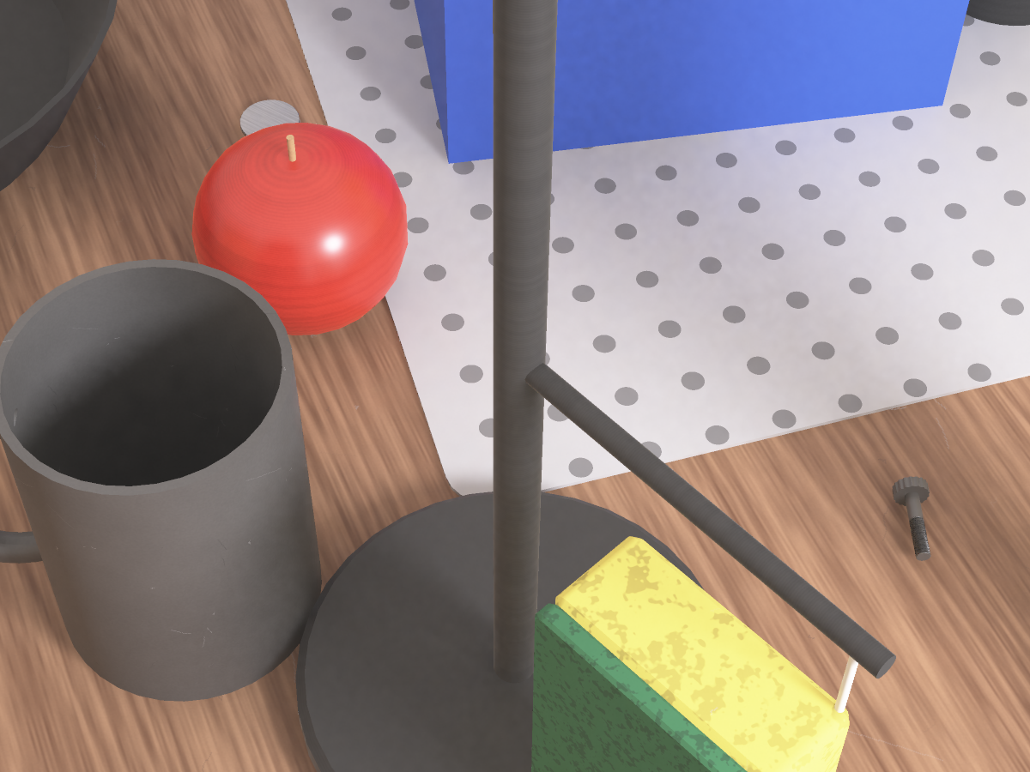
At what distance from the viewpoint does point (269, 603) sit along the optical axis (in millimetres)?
576

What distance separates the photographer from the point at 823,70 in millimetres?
735

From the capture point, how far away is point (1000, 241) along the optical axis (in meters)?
0.717

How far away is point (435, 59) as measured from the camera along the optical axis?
737 millimetres

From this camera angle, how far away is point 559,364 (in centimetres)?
67.9

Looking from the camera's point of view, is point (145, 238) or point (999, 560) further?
point (145, 238)

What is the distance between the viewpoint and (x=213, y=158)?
0.743m

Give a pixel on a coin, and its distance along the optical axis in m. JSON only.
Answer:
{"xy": [267, 116], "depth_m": 0.755}

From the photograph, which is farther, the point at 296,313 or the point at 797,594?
the point at 296,313

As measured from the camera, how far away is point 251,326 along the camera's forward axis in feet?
1.842

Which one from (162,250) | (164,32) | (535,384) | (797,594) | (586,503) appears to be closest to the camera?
(797,594)

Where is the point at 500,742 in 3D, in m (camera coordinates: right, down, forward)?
(-0.004, 0.107, 0.573)

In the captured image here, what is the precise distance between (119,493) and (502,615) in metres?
0.119

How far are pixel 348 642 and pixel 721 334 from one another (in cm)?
18.6

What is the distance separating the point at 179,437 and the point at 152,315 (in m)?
0.062

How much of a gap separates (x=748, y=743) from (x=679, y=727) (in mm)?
16

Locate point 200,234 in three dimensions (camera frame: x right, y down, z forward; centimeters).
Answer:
(-10.8, -5.2, 65.2)

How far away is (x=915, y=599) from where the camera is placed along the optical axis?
2.041 feet
